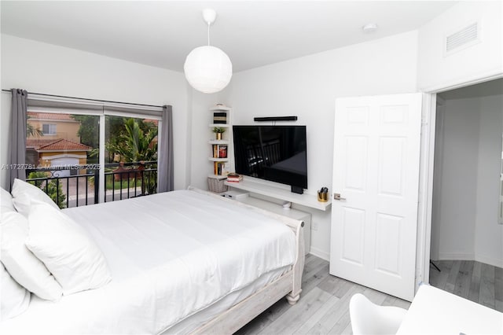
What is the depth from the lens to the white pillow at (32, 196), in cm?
199.8
